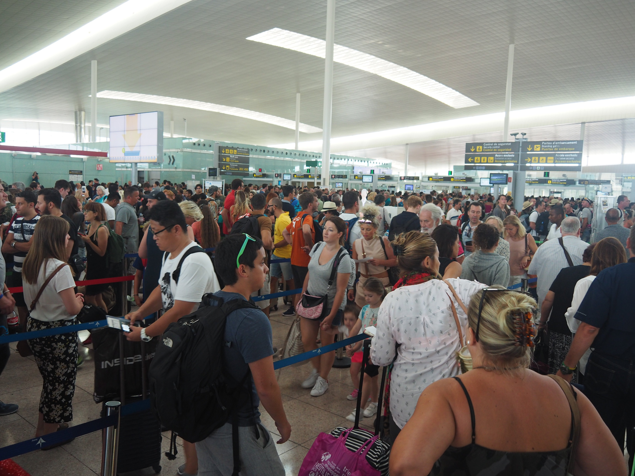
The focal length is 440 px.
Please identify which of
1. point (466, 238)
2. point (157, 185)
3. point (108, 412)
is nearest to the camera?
point (108, 412)

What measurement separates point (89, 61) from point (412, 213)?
2563 cm

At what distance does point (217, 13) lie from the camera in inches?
755

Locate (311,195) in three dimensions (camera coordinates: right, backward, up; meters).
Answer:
(-0.08, -5.74, 0.55)

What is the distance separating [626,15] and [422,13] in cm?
815

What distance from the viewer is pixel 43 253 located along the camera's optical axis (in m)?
3.15

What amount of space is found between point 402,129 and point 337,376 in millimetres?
43840

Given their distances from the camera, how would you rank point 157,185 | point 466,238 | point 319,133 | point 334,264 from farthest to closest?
point 319,133
point 157,185
point 466,238
point 334,264

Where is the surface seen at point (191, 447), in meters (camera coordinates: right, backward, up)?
(-0.81, -2.81, -1.34)

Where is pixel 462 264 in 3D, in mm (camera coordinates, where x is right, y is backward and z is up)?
(1402, -4246, -256)

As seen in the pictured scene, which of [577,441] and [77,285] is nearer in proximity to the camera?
[577,441]

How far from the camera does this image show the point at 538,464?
135 cm

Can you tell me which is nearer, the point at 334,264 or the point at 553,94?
the point at 334,264

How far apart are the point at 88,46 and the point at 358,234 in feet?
77.2

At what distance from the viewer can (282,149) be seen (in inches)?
1203

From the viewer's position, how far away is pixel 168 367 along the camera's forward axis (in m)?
1.68

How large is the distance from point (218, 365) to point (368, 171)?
33414mm

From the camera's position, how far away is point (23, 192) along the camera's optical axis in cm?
455

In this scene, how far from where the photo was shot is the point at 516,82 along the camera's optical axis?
2717 centimetres

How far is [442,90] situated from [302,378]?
99.0 feet

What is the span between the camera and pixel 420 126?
43.8 metres

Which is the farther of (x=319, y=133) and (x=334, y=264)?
(x=319, y=133)

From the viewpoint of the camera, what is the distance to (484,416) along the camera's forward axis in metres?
1.34
